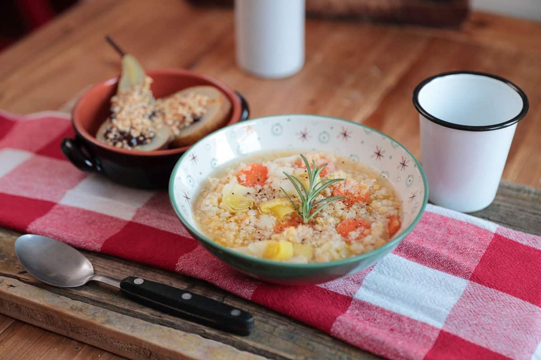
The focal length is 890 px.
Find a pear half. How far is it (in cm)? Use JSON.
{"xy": [150, 146], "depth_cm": 76.4}
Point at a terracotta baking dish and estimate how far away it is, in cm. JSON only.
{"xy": [135, 159], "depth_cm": 74.4}
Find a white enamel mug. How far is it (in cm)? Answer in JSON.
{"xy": [466, 135], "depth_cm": 70.2}
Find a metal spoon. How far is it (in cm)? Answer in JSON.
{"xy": [137, 289], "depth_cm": 66.4}
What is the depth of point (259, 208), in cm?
68.0
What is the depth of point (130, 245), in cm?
71.6
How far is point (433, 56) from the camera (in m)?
1.025
